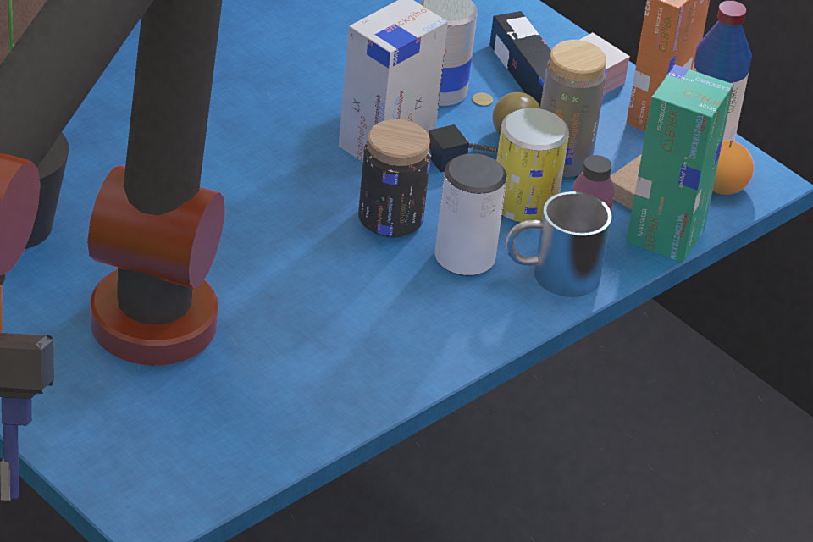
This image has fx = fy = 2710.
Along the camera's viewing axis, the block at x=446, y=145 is 3.04m out.
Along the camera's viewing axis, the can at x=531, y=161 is 2.94m out.
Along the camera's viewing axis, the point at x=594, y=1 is 3.71m out.
